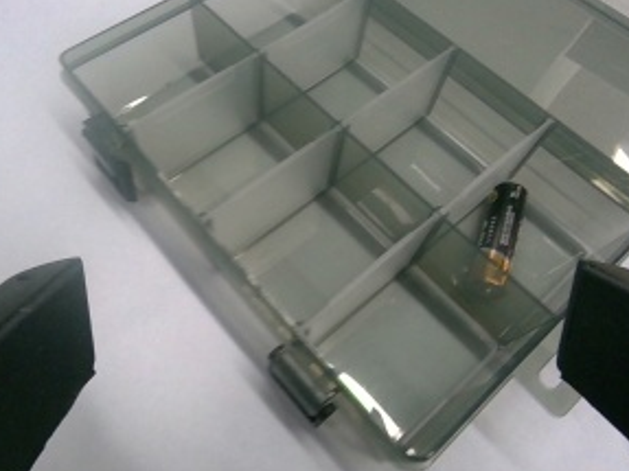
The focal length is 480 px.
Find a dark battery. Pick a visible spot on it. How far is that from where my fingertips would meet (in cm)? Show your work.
Where the fingertips would meet: at (315, 281), depth ≈ 11.2 cm
Dark battery: at (498, 231), depth ≈ 19.0 cm
Ahead = object depth − fingertip depth = 19.0 − 11.2 = 7.8 cm
Right of the fingertips ≈ 8.0 cm
Down from the fingertips ≈ -1.6 cm
Straight-line distance = √(ahead² + right² + down²) = √(7.8² + 8.0² + (-1.6)²) = 11.3 cm
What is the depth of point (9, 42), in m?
0.247
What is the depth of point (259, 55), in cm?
19.1
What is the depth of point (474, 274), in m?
0.165
